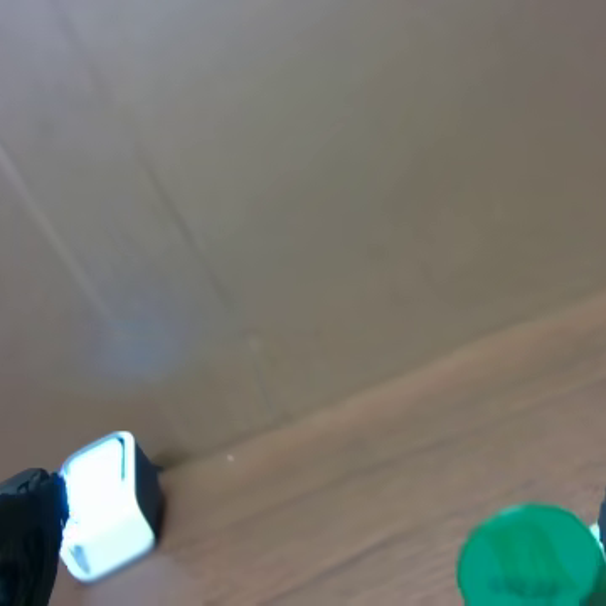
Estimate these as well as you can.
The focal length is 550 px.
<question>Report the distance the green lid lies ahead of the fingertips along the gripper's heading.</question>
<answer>10.3 cm.</answer>
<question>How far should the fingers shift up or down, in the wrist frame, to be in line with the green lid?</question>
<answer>Down by 13.5 cm.</answer>
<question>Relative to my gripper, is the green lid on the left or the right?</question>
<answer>Right.</answer>
